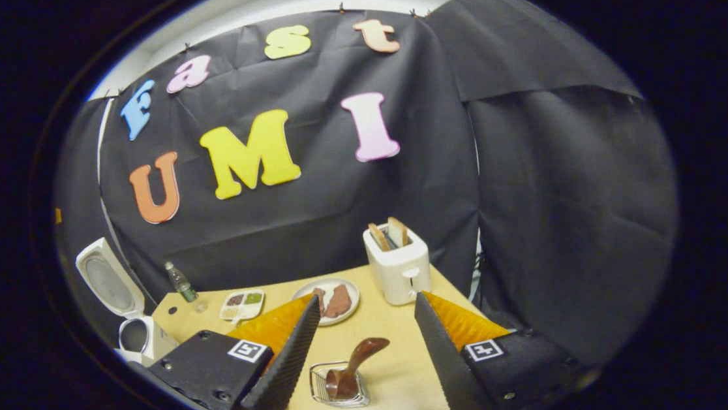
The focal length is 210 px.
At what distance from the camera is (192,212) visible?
644 mm

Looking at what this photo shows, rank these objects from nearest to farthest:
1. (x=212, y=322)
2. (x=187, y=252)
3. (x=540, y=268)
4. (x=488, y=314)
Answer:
(x=212, y=322), (x=540, y=268), (x=187, y=252), (x=488, y=314)

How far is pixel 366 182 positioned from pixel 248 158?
46.3cm

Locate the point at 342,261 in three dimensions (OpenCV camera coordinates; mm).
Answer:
(-88, 255, 810)

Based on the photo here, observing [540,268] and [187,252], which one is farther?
[187,252]

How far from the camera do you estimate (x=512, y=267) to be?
2.312 feet

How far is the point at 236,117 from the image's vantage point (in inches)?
25.25

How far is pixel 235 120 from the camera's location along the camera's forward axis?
642mm

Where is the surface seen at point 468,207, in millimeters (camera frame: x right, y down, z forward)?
(470, 10, 871)

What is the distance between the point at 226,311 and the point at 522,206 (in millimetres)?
1116

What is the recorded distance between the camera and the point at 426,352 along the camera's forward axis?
297 mm

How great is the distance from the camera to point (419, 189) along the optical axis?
83.2 centimetres

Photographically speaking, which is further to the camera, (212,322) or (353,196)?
(353,196)

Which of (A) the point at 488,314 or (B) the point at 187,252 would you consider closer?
(B) the point at 187,252

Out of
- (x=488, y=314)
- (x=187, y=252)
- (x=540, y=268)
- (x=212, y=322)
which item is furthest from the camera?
(x=488, y=314)

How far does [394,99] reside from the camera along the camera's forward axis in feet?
2.443

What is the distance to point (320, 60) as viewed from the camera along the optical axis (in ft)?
2.189

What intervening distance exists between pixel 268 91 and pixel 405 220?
816mm

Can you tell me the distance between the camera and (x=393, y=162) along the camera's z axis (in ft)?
2.612

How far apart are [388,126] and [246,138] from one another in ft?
1.788

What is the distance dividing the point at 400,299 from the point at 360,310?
108 millimetres

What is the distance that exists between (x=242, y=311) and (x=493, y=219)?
1.031 m

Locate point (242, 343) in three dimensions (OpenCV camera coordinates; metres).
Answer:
(-0.052, 0.066, 0.059)
